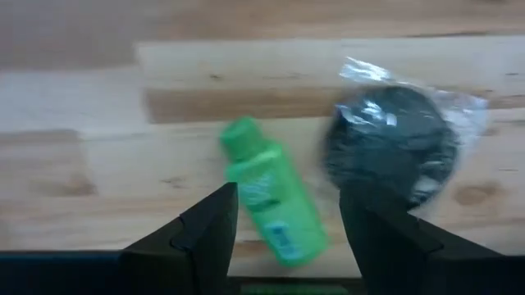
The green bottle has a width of 3.6 centimetres.
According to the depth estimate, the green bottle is 15.2 centimetres from the camera.
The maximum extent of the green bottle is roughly 9.7 centimetres.
